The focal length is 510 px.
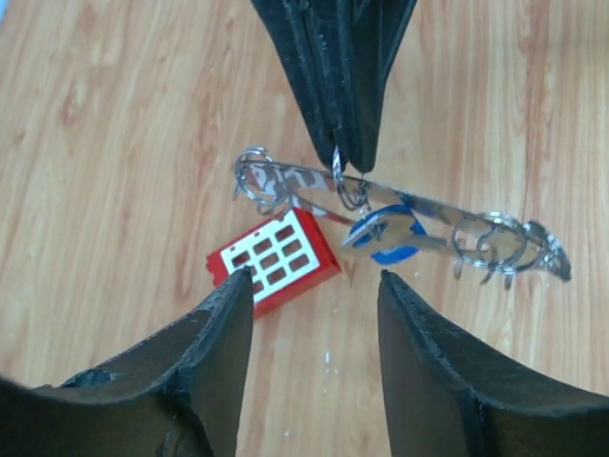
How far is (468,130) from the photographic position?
0.429 metres

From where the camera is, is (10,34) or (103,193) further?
(10,34)

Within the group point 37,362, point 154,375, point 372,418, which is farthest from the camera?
point 37,362

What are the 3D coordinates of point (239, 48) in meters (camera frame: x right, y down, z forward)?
(-0.067, -0.186, 0.526)

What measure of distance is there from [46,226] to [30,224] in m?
0.023

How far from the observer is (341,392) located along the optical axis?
414 mm

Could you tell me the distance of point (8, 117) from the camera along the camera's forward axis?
2.005 ft

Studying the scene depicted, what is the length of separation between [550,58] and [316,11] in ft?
1.225

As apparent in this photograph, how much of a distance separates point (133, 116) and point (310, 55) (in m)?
0.467

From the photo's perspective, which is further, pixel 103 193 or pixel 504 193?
pixel 103 193

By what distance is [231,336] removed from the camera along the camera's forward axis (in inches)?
4.10

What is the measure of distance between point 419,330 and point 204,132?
44.9cm

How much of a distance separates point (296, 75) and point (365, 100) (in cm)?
1.9

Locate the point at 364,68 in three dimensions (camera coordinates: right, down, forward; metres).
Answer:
(0.016, -0.042, 0.132)

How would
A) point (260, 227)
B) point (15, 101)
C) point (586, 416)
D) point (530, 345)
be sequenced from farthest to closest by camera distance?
point (15, 101) → point (260, 227) → point (530, 345) → point (586, 416)

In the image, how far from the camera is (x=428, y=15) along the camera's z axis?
1.527 feet

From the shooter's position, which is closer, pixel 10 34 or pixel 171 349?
pixel 171 349

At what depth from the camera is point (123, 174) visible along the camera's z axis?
21.11 inches

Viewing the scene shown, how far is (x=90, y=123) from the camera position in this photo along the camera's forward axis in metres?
0.567

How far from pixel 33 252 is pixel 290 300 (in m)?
0.298

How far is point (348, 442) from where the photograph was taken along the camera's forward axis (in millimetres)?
403

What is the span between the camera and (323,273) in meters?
0.416

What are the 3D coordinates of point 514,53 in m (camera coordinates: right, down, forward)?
(0.181, -0.151, 0.431)
